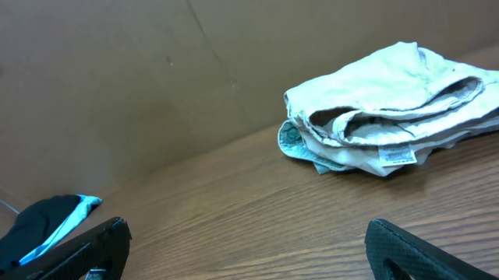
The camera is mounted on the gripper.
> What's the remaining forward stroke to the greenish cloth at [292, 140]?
37.0 cm.
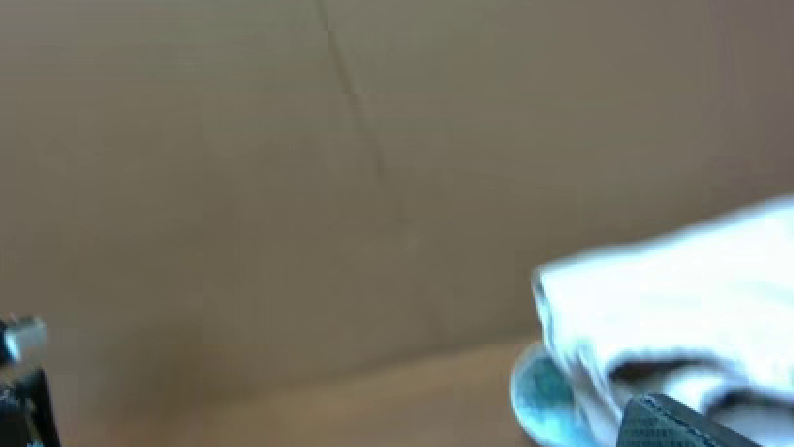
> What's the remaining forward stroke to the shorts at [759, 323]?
25.8 cm.
